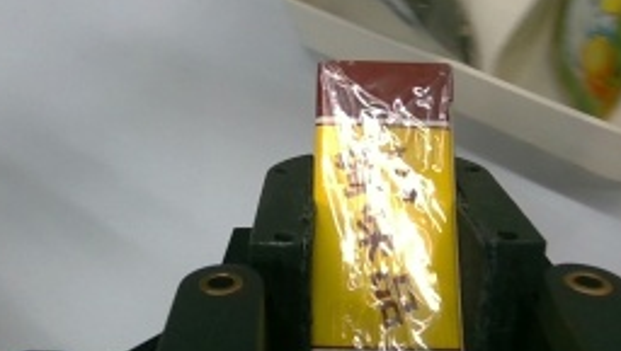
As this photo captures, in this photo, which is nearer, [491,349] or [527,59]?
[491,349]

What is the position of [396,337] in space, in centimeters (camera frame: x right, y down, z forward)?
(1.4, 2.6, 8.5)

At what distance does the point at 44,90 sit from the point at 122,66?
0.055 metres

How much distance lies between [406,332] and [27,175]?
0.298 metres

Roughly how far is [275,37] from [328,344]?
0.279 meters

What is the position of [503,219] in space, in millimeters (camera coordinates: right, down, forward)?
(30, 7, 80)

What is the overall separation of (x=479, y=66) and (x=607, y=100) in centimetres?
6.4

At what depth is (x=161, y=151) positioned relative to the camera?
30.8cm

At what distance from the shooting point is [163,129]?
1.038 feet

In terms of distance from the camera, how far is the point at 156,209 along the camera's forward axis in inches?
11.39

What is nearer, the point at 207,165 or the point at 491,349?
the point at 491,349

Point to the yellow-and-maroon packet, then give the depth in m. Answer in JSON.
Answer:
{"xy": [384, 265], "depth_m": 0.088}

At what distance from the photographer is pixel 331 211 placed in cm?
9.1

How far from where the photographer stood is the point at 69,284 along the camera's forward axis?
0.277 meters

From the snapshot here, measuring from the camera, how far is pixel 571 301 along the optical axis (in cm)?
6.6

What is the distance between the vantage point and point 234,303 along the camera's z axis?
67 mm

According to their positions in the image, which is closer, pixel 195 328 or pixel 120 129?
pixel 195 328

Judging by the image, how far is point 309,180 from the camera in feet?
0.323
